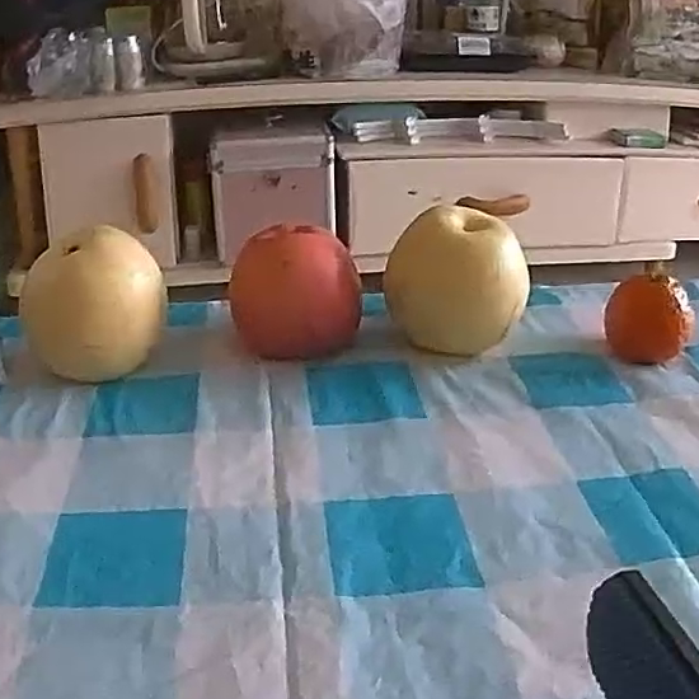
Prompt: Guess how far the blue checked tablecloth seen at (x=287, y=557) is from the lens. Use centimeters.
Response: 29.1 cm from the camera.

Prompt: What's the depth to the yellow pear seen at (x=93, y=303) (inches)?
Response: 15.2 in.

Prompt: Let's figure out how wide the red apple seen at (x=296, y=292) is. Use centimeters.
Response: 7.1 cm or so.

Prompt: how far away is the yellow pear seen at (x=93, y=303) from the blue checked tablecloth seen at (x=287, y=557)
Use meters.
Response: Around 0.171 m.

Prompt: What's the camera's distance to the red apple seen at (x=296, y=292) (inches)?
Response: Depth: 15.8 in.

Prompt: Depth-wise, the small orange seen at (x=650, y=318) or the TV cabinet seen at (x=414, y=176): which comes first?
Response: It's the small orange.

